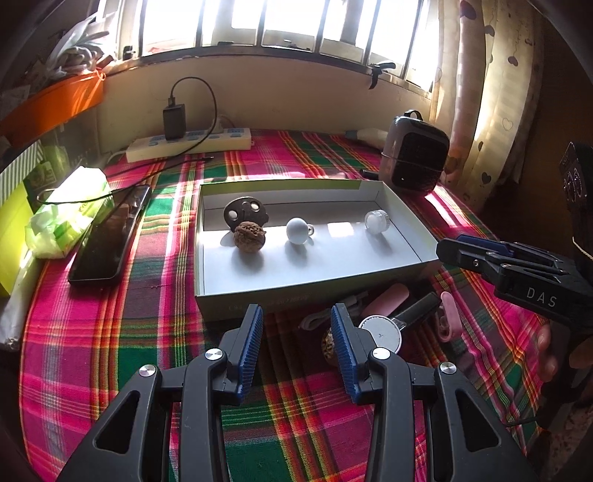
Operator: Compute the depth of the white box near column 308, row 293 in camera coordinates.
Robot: Roughly 16.5 cm.
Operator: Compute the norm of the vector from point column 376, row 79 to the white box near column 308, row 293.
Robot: It's about 60.0 cm.
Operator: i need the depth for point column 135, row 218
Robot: Roughly 21.1 cm.
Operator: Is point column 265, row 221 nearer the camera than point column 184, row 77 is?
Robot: Yep.
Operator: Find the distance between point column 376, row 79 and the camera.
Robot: 44.9 cm from the camera.
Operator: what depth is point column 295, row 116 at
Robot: Approximately 50.0 cm.
